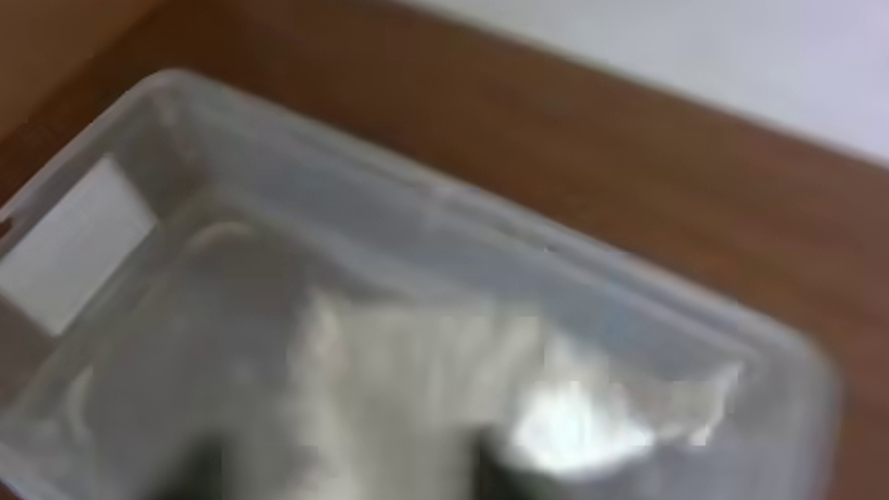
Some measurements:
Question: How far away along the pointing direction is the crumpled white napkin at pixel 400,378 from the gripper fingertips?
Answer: roughly 20.5 centimeters

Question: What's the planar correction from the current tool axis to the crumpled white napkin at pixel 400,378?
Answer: right 2.5 centimeters, down 15.0 centimeters

